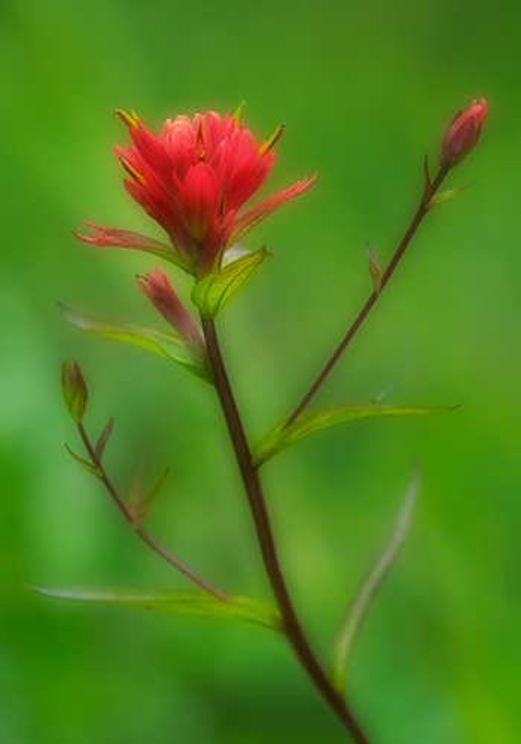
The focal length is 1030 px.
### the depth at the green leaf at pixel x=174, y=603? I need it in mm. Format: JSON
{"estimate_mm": 271}

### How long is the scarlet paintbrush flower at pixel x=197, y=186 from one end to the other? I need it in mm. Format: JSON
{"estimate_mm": 52}

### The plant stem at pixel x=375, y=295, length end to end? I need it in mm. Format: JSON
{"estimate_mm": 74}

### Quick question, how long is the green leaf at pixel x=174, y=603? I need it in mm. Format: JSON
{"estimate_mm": 69}

